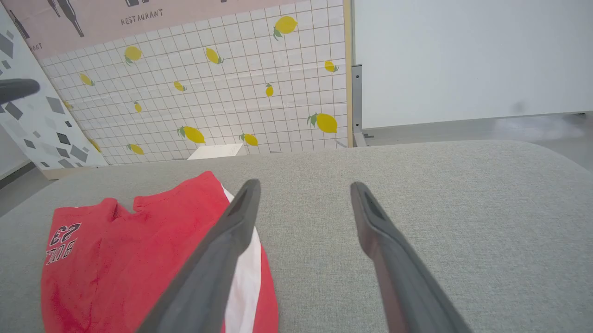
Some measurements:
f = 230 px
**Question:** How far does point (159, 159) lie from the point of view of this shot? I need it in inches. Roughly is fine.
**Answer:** 43 in

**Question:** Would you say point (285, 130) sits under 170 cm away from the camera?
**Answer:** Yes

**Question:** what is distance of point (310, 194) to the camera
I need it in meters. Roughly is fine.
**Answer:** 0.32 m

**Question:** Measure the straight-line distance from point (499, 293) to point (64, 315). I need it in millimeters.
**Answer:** 406 mm

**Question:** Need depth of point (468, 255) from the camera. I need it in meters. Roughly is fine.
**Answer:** 0.22 m

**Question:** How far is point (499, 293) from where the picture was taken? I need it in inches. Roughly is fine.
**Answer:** 7 in

